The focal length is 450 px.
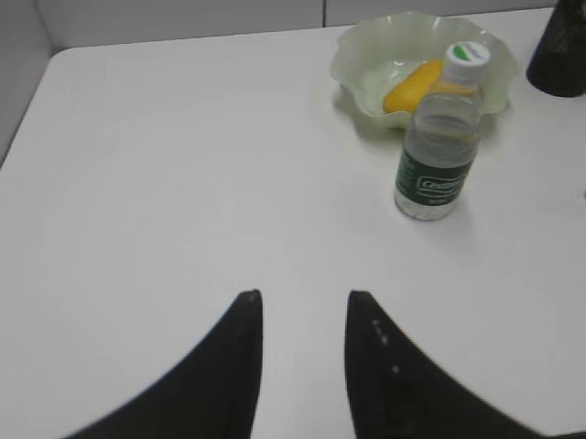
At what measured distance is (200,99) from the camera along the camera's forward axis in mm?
574

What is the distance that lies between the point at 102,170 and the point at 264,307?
0.819ft

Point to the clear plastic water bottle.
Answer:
(439, 147)

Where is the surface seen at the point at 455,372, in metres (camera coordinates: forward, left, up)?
(0.351, -0.126, -0.131)

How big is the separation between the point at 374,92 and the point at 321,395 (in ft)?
1.232

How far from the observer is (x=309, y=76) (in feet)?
1.964

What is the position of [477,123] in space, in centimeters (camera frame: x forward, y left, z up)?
(36.5, -14.9, 6.4)

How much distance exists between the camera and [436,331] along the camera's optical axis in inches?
14.65

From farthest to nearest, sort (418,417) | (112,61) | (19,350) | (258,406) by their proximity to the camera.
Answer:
(112,61) > (19,350) > (258,406) > (418,417)

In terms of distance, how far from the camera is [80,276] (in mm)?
414

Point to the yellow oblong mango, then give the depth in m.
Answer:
(411,84), 0.504 m

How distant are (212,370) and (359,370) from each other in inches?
1.39

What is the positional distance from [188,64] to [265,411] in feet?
1.527

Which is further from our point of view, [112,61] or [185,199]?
[112,61]

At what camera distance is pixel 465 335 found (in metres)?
0.370

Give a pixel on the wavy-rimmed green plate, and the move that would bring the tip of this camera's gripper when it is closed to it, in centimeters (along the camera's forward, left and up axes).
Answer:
(362, 64), offset (45.4, -8.6, 20.8)

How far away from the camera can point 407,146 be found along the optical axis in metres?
0.393

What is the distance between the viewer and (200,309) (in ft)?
1.279

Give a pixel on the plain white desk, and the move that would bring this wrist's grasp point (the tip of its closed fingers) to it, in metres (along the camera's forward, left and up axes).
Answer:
[184,165], offset (0.379, 0.123, 0.074)

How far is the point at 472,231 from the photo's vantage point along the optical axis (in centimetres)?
43.3

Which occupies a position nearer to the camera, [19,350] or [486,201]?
[19,350]
